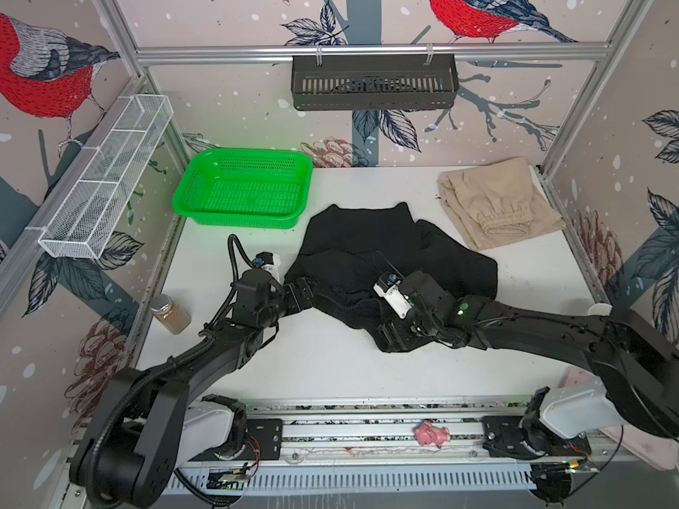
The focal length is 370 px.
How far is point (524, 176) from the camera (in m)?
1.140
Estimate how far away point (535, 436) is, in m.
0.659
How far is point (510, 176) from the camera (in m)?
1.149
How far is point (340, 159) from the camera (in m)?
1.242
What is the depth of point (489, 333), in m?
0.578
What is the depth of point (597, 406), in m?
0.510
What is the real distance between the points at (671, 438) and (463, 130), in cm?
88.8
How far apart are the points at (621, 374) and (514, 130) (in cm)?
87.7
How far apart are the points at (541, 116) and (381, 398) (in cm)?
89.7
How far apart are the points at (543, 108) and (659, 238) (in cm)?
46.0
